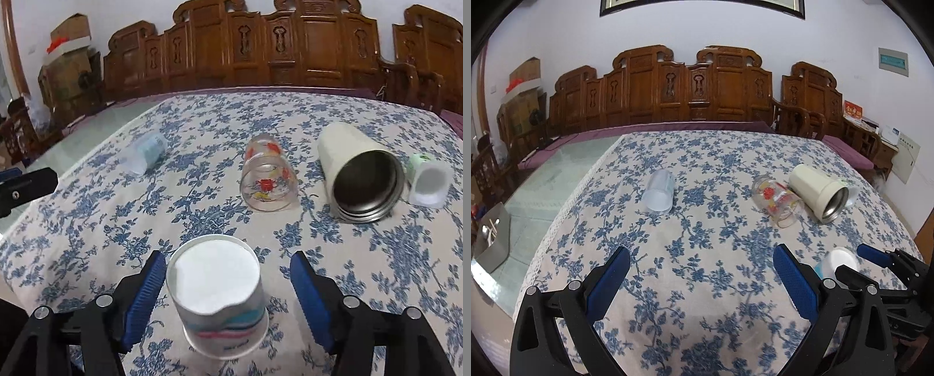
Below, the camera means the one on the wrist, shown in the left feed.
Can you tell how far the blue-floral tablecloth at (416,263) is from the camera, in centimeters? around 17.6 cm
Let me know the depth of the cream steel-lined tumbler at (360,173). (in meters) around 0.245 m
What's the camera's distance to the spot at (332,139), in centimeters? around 26.4 cm
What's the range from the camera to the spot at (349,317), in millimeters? around 65 mm
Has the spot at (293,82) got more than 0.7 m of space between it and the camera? yes
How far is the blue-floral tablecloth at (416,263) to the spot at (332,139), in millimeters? around 179 mm
